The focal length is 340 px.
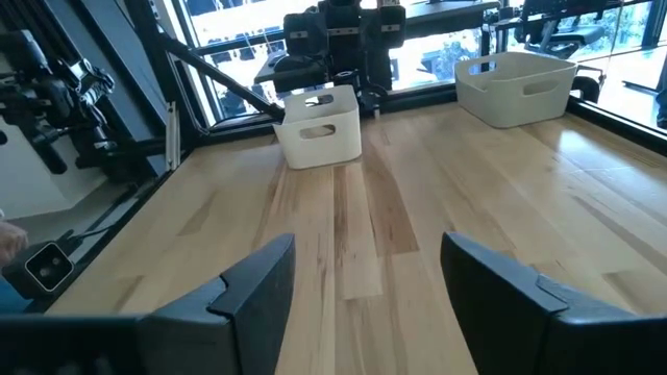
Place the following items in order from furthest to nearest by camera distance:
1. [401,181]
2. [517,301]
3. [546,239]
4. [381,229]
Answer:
[401,181], [381,229], [546,239], [517,301]

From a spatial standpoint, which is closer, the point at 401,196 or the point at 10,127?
the point at 401,196

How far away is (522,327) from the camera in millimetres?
67

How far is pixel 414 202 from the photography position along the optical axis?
42.1 centimetres

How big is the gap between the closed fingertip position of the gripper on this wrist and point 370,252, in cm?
24.9

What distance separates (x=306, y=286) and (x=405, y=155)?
11.60 inches

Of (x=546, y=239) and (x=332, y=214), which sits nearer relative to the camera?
(x=546, y=239)

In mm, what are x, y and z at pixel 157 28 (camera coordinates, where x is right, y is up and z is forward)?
(-356, 312, 653)

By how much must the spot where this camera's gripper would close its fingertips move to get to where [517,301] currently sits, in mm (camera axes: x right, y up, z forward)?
(25, -4, -41)

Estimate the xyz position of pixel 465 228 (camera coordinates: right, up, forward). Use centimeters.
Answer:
(13.3, -4.3, 36.0)

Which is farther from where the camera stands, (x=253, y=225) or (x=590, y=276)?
(x=253, y=225)

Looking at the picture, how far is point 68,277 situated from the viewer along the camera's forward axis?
390 millimetres

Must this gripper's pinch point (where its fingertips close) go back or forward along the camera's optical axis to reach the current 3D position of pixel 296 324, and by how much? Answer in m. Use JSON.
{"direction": "forward", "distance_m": 0.179}

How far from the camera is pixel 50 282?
14.52 inches

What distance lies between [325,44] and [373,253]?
35.4 cm

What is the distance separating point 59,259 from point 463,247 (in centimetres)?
46.7

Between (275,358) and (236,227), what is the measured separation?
375 millimetres

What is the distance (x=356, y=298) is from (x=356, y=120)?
30.3 cm

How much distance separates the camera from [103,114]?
79.7 centimetres

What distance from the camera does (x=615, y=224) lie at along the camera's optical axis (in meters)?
0.326

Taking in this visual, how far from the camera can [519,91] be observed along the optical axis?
52.9 centimetres

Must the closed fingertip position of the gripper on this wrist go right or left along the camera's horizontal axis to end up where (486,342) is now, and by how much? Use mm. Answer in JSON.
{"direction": "right", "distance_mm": 24}

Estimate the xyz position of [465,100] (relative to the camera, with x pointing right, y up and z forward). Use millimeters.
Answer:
(245, 172, 660)

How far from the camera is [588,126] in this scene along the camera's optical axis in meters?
0.521

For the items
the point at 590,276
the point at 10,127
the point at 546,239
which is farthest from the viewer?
the point at 10,127

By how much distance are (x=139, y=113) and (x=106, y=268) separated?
0.590 metres

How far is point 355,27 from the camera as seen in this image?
0.529m
